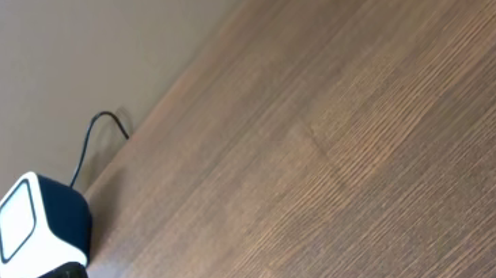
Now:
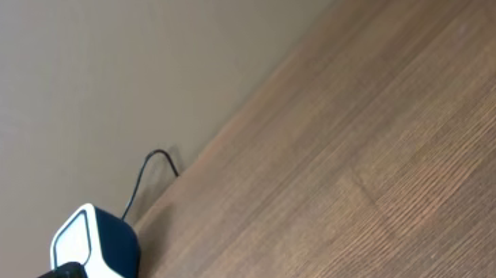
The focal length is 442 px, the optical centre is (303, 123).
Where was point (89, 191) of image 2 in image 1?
[33, 160]
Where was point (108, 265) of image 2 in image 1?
[55, 234]
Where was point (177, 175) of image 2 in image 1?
[127, 137]
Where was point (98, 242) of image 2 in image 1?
[43, 211]
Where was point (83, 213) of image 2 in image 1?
[25, 182]
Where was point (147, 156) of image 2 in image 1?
[92, 119]
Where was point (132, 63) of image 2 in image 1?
[66, 18]
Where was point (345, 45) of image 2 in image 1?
out of view
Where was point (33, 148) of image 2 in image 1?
out of view
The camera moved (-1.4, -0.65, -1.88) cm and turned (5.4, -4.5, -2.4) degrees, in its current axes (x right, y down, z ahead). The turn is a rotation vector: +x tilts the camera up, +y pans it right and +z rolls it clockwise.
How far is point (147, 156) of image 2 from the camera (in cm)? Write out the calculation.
Match in image 1: (92, 119)
Lens distortion: small
Corrected for the turn = (92, 119) rotated by (-5.4, 4.5, 2.4) degrees = (132, 152)
Shift in x = 132 - 147 = -15 px
Pixels from centre = 132 - 303 = -171 px
Depth = (focal length × move right - pixels from centre × move ahead) / shift = (442 × (-1.4) - (-171) × (-1.88)) / (-15) = (-618.8 - 321.48) / (-15) = -940.28 / (-15) = 62.7 cm
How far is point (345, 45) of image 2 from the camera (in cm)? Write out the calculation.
Match in image 1: out of view, so can't triangulate
Depth ≈ 50.0 cm
